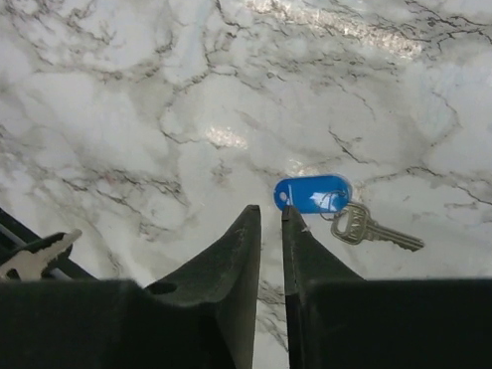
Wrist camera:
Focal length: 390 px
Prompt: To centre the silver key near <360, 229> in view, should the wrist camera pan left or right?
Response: right

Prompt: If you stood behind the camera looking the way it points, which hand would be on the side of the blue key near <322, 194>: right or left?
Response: right

